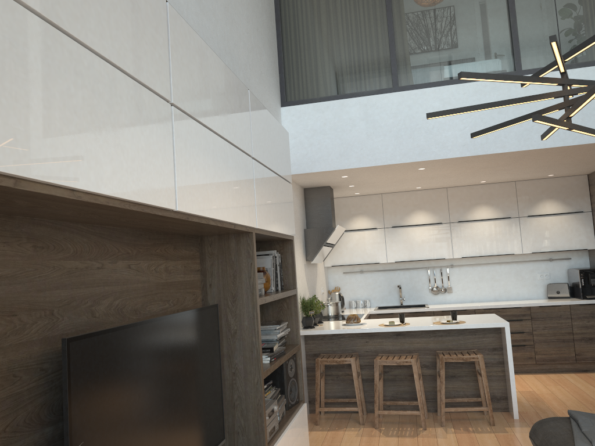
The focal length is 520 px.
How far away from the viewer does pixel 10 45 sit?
109 centimetres

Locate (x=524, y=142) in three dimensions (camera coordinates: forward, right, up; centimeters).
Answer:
(473, 208, 74)

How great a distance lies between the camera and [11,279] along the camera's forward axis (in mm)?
1476

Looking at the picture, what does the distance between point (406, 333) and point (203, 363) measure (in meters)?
3.05

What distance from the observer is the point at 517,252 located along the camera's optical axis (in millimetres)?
6623

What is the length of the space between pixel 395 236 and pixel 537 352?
2.23 m

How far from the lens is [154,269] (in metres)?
2.32

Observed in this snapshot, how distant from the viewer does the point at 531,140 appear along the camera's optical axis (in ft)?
15.5

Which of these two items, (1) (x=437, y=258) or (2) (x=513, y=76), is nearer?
(2) (x=513, y=76)

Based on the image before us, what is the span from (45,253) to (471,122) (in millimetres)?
4161

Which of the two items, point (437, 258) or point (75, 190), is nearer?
point (75, 190)

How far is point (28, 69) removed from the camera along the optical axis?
1.13 metres

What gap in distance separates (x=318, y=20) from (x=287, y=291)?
3.14 metres

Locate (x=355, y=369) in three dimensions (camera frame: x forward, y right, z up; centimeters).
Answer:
(475, 54, -135)

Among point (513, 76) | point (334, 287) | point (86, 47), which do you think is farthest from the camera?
point (334, 287)

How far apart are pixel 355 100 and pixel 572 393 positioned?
12.2 ft

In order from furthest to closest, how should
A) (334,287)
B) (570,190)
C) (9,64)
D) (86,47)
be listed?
(334,287)
(570,190)
(86,47)
(9,64)

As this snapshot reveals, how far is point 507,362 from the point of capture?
15.3 ft

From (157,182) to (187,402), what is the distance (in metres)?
1.06

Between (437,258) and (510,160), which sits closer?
(510,160)

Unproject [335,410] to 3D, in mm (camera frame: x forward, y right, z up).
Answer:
(4757, 351, -1730)

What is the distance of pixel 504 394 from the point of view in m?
4.82

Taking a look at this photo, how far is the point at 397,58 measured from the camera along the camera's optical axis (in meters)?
5.08
